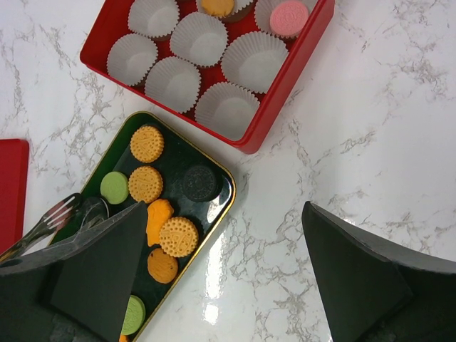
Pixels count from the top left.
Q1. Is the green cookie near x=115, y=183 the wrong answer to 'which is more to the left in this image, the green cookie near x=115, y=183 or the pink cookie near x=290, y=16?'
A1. no

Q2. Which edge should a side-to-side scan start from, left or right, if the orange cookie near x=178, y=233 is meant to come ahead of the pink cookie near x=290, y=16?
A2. left

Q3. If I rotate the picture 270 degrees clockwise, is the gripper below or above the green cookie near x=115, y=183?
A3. above

